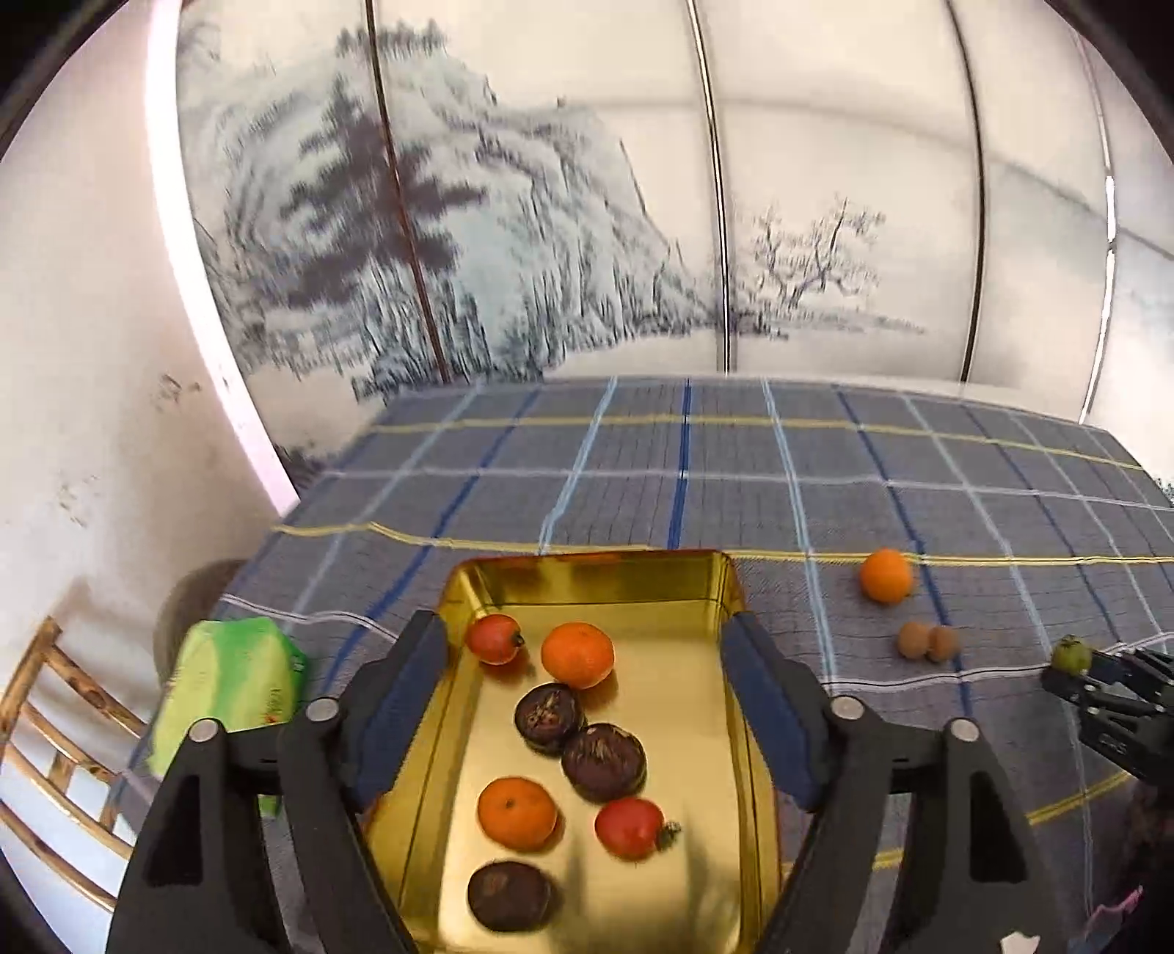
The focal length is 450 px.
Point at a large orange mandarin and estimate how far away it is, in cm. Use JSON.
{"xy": [577, 650], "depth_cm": 23.9}
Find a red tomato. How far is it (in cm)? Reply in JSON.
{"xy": [629, 826], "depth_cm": 16.2}
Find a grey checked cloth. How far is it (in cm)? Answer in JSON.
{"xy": [789, 472], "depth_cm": 39.8}
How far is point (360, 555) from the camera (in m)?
0.373
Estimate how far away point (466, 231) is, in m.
0.606
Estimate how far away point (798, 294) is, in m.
0.626
